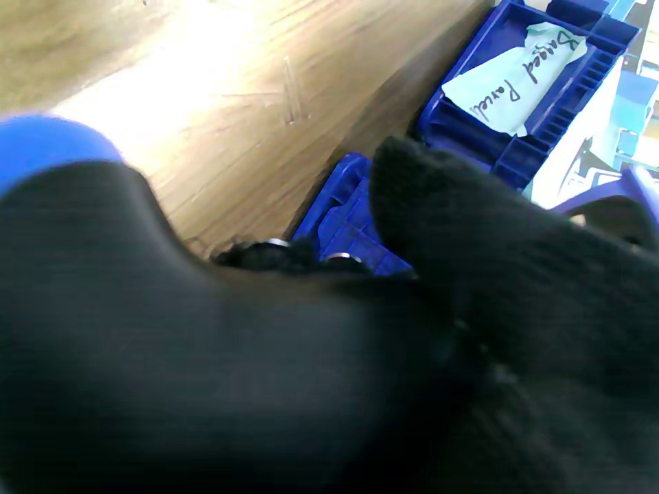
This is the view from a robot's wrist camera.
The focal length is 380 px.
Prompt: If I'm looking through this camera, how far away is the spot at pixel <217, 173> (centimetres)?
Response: 22.0 centimetres.

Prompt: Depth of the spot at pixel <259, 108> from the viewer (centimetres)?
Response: 21.6 centimetres.

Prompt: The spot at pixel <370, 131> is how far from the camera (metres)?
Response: 0.365 metres.

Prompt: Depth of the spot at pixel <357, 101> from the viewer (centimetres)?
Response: 30.8 centimetres.

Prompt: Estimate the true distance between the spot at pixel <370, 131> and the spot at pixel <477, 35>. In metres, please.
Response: 0.172 metres.

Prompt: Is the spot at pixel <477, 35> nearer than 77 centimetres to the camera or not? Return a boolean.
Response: True

